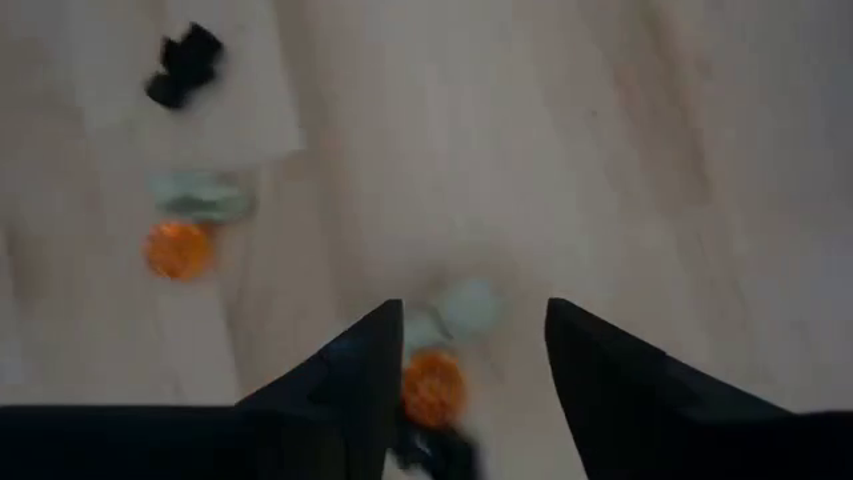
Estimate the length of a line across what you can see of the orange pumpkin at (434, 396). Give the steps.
Real size ≈ 2.6 cm
Opposite edges: (434, 348), (434, 427)
Size in the image = 427 - 348 = 79 px
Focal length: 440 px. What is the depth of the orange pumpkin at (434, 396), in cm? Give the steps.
Depth = focal length · real size / size in the image = 440 · 2.6 / 79 = 14.5 cm
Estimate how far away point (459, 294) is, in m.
0.16
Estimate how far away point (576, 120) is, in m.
0.16
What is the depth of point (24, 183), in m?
0.19
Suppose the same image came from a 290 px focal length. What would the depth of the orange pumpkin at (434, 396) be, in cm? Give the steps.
Depth = focal length · real size / size in the image = 290 · 2.6 / 79 = 9.5 cm
